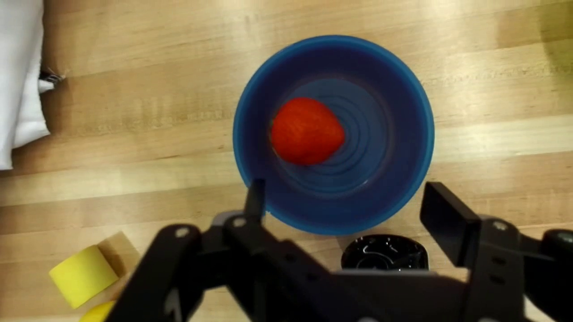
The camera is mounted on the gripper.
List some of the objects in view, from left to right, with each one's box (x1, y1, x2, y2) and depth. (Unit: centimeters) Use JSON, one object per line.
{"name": "yellow block", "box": [49, 246, 118, 309], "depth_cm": 27.0}
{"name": "blue bowl", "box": [233, 35, 434, 235], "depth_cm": 22.8}
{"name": "red strawberry", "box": [270, 97, 345, 165], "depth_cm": 21.2}
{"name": "black glossy object", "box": [341, 235, 428, 270], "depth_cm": 23.9}

